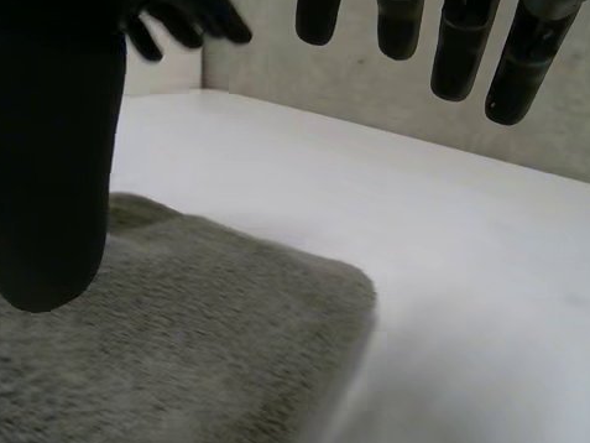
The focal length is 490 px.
the spot at column 504, row 17 distance from lens ... 64.4 centimetres
depth reading for the spot at column 228, row 155 ... 59.2 centimetres
extra camera distance the spot at column 586, row 232 compared to the spot at column 500, row 256 ... 6.8 centimetres
estimated depth of the spot at column 131, row 120 ... 72.0 centimetres
farther object (the spot at column 406, row 397 | the spot at column 134, row 144) ... the spot at column 134, row 144
the spot at column 586, row 232 to the spot at column 504, row 17 dist ... 33.1 centimetres
